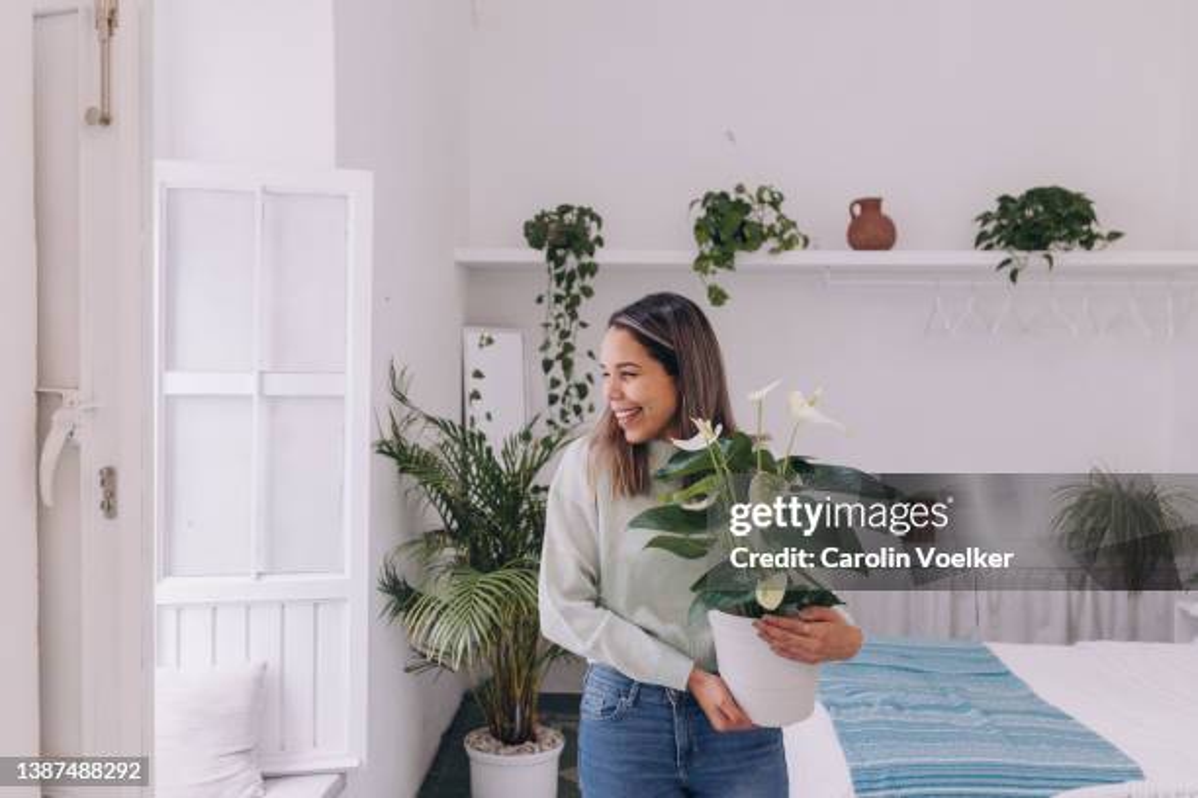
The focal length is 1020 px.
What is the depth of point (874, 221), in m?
3.969
